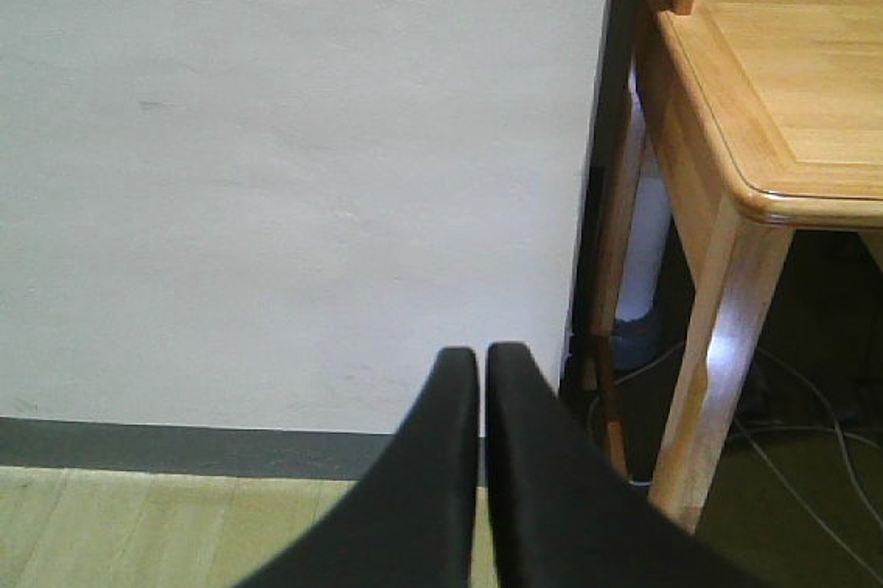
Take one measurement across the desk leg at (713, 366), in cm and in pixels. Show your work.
True span ≈ 4.7 cm
Edge pixels: (684, 357), (743, 376)
Span in pixels = √((743 − 684)² + (376 − 357)²) = 62 px
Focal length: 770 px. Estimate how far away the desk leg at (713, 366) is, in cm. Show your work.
Distance = focal length × true span ÷ span in pixels = 770 × 4.7 ÷ 62 = 58.4 cm
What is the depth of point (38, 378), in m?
1.053
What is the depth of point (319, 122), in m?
0.801
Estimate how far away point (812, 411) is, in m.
1.316
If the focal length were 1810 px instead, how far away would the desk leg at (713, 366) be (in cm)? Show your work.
Distance = focal length × true span ÷ span in pixels = 1810 × 4.7 ÷ 62 = 137.2 cm
